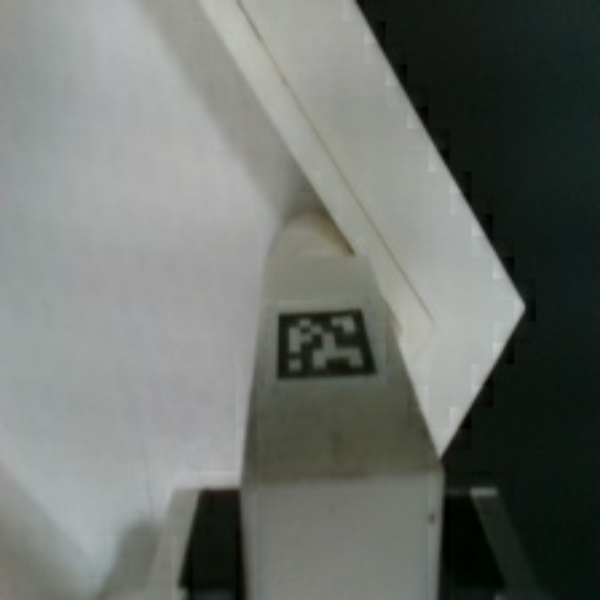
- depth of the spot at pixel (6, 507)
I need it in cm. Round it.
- approximately 16 cm
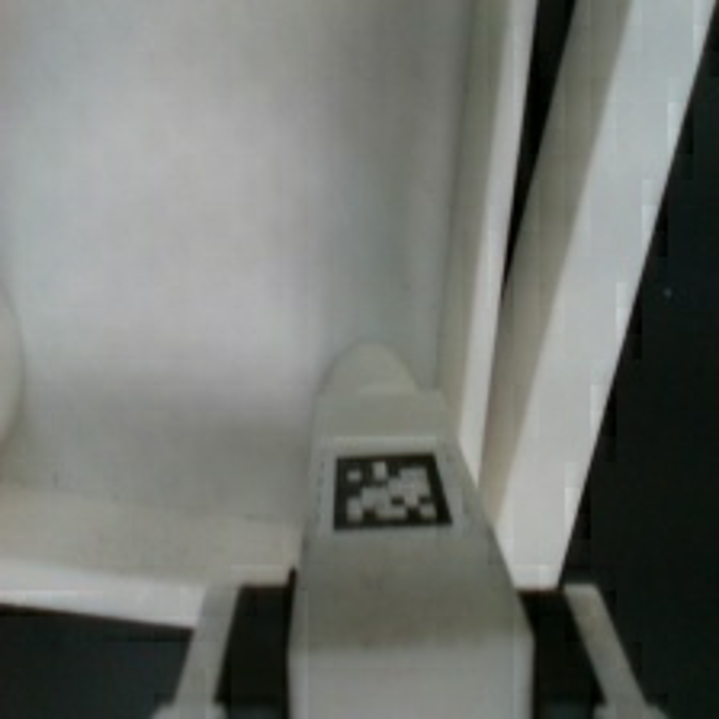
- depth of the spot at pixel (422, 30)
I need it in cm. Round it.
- approximately 14 cm
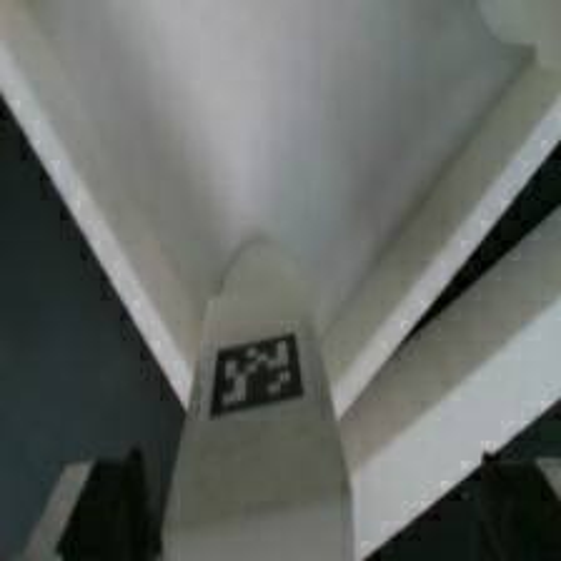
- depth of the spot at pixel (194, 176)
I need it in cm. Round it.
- approximately 14 cm
